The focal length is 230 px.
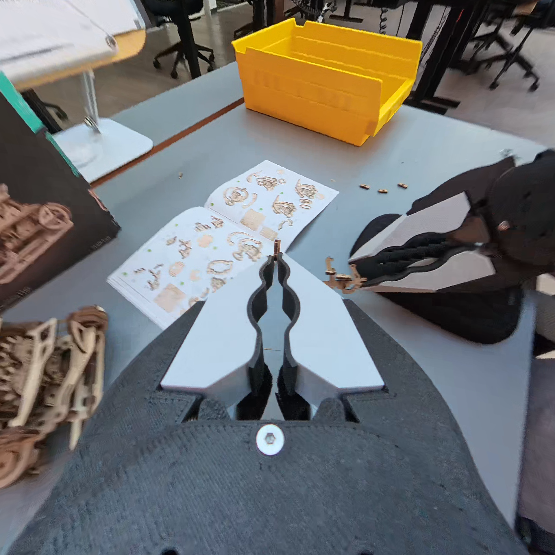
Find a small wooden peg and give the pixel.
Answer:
(276, 247)

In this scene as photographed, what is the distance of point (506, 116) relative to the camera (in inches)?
82.21

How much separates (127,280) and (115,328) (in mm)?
56

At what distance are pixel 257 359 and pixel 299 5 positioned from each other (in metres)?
4.33

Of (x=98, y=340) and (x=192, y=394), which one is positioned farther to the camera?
(x=98, y=340)

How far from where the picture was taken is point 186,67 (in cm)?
258.6

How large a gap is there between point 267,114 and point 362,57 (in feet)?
0.75

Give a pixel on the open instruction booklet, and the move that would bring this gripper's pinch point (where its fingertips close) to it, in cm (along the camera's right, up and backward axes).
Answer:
[192,258], offset (-9.9, 0.8, -12.0)

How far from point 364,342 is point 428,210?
0.540 feet

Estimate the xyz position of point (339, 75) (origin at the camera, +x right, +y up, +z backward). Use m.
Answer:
(0.095, 0.309, -0.357)

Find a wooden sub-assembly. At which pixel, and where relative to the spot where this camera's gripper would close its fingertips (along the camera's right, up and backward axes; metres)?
(342,277), offset (0.064, -0.015, -0.075)

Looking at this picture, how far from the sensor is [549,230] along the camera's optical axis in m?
0.16

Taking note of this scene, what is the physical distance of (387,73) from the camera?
18.75 inches

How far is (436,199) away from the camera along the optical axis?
185mm

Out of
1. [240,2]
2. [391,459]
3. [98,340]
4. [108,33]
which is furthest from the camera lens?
[240,2]

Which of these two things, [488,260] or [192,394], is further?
[488,260]

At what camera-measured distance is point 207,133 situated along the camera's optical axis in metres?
0.44

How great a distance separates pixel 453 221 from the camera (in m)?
0.18

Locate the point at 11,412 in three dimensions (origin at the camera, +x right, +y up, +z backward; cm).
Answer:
(-17.5, -8.9, -15.3)

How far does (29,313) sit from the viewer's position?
0.800ft
